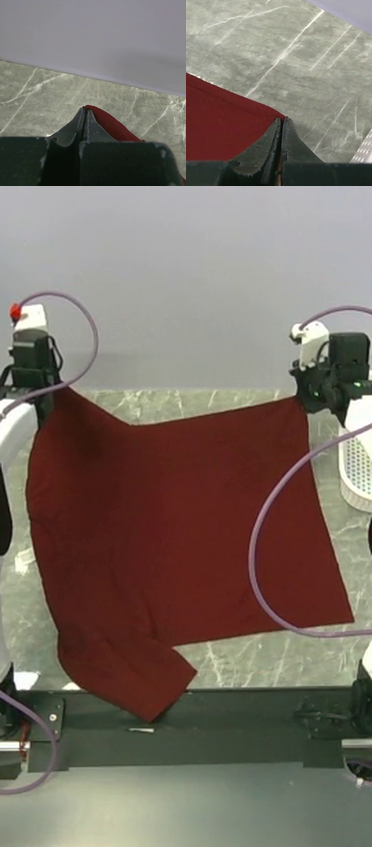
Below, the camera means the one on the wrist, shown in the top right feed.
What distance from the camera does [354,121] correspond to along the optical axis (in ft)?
0.988

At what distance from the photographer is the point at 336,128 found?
0.298 m

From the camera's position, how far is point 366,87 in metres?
0.306

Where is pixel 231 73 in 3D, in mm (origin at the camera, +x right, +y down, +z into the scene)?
(-62, -26, 295)

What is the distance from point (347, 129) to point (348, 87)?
0.194ft

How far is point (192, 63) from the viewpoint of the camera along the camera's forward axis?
0.293m

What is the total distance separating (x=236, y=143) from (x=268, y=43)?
0.455 ft

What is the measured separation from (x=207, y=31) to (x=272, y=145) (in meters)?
0.245

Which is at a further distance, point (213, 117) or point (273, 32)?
point (273, 32)

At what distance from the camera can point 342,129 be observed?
29.9 centimetres

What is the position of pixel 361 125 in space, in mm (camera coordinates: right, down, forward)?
(116, 46, 301)

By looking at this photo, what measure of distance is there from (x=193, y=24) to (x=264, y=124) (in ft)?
0.536

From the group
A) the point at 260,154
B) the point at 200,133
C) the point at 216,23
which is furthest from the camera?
the point at 216,23

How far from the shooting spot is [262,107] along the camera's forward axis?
0.285 m

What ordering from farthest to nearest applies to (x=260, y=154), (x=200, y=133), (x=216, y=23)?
(x=216, y=23), (x=200, y=133), (x=260, y=154)

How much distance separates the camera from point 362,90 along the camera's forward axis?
1.003ft

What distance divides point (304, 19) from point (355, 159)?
0.201 m

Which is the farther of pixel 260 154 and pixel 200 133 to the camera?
pixel 200 133

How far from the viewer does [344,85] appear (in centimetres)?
30.4

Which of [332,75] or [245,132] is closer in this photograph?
[245,132]

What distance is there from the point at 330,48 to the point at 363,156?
0.499 feet

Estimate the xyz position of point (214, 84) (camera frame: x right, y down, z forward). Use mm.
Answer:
(-84, -11, 292)

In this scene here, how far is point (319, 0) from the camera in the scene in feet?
0.994
